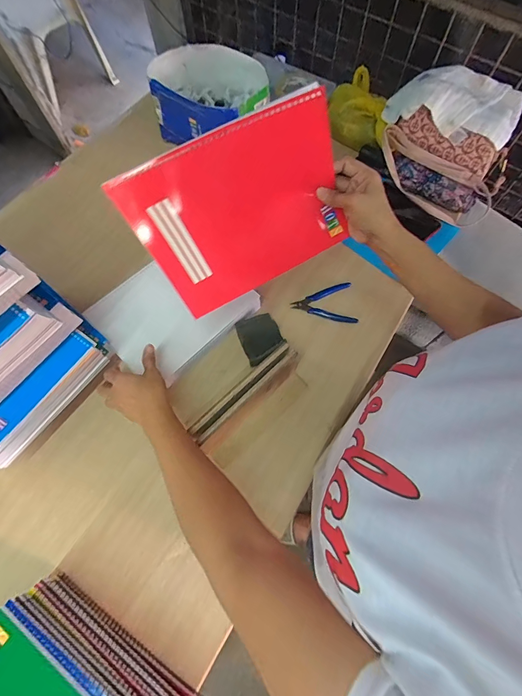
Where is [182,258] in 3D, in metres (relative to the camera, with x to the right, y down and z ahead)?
(-0.098, -0.114, 0.439)

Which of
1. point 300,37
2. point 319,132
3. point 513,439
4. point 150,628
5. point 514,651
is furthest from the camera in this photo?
point 300,37

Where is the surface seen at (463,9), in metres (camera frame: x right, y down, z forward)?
(0.381, -0.635, 0.598)

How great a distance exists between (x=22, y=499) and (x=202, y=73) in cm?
94.9

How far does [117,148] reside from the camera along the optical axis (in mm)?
822

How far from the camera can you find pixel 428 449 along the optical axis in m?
0.230

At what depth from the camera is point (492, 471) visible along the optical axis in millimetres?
198

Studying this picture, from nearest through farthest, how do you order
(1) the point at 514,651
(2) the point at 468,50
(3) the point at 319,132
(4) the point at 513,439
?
(1) the point at 514,651 < (4) the point at 513,439 < (3) the point at 319,132 < (2) the point at 468,50

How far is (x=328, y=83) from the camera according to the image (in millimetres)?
820

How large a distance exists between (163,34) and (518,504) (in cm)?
129.1

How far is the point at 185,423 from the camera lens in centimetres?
59.2

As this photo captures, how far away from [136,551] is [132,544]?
11mm

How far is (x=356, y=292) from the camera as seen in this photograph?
2.302 feet

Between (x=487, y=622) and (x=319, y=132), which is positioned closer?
(x=487, y=622)

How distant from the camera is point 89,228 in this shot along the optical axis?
0.863 metres

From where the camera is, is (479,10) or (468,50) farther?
(468,50)

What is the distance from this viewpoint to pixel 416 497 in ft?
0.718

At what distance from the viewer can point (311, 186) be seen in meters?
0.435

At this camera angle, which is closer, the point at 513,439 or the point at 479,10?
the point at 513,439

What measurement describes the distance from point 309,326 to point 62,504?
0.505m

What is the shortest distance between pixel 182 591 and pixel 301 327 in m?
0.457

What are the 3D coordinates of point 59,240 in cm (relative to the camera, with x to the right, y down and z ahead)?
(-47.8, -25.8, 83.6)

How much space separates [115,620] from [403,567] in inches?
19.71
